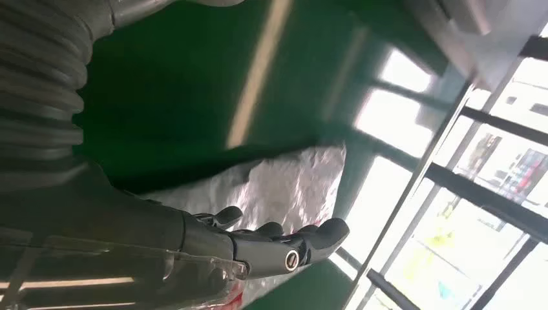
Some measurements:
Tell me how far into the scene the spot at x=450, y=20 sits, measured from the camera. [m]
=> Roughly 0.327 meters
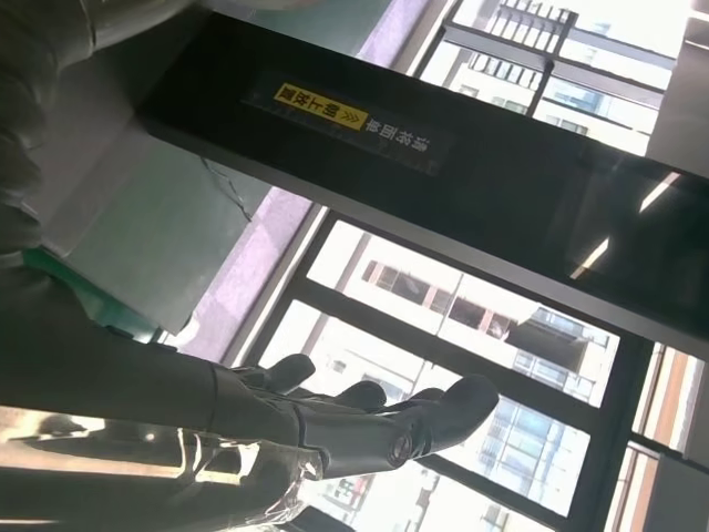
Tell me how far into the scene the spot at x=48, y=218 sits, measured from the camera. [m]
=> Roughly 0.465 meters
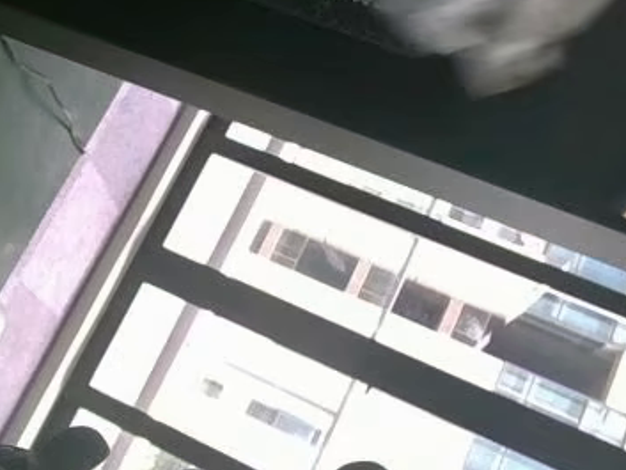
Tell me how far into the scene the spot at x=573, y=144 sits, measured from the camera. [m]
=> Roughly 0.372 meters
